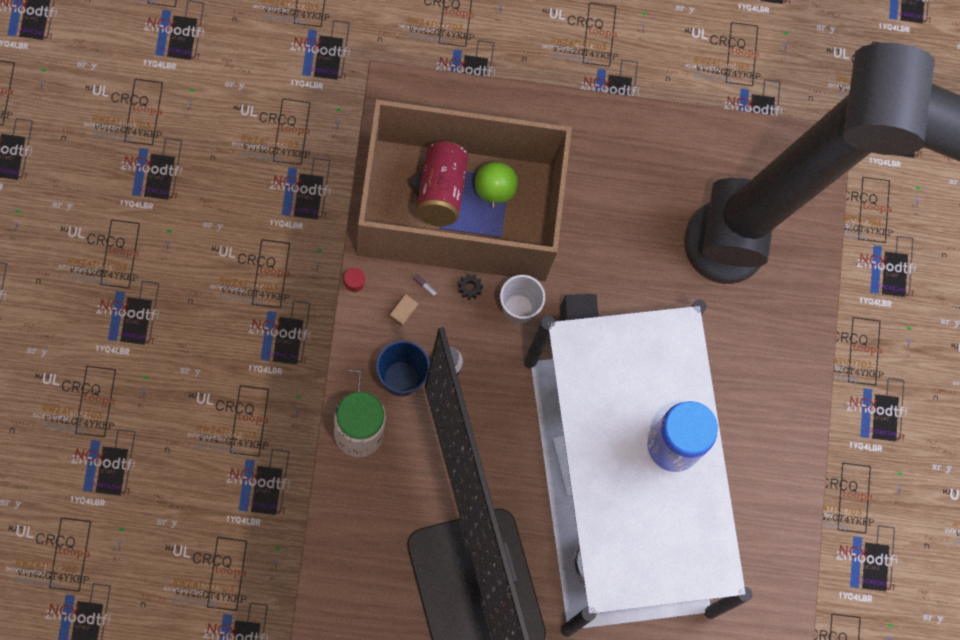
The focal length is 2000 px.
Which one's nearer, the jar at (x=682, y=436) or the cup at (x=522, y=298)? That's the jar.
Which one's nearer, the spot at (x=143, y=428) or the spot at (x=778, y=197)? That's the spot at (x=778, y=197).
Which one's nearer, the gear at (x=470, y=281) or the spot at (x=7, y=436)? That's the gear at (x=470, y=281).
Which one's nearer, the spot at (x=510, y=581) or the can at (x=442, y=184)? That's the spot at (x=510, y=581).
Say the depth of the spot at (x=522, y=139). It's roughly 3.1 m from the lens.
